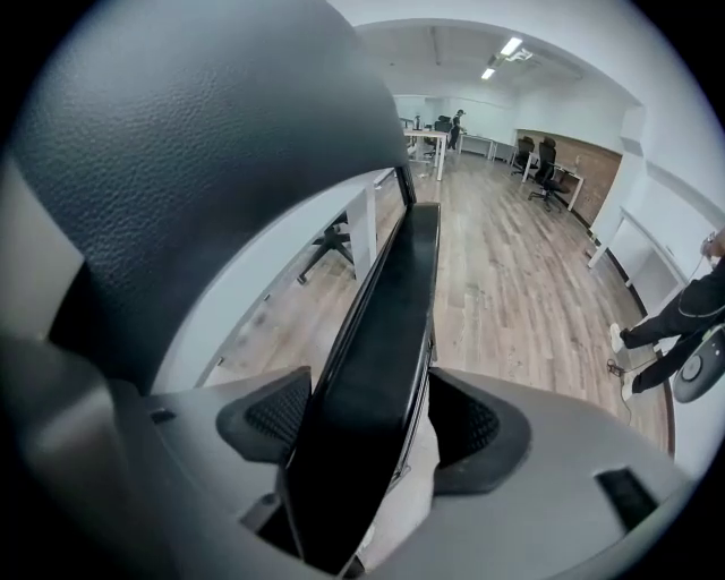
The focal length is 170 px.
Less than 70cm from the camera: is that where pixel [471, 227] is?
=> No
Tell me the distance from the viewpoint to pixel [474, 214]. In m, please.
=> 1.671m
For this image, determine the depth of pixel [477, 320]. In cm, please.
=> 86.7cm
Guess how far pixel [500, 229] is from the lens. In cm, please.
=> 146.1cm
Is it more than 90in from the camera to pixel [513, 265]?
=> No
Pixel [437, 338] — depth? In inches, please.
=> 32.6in
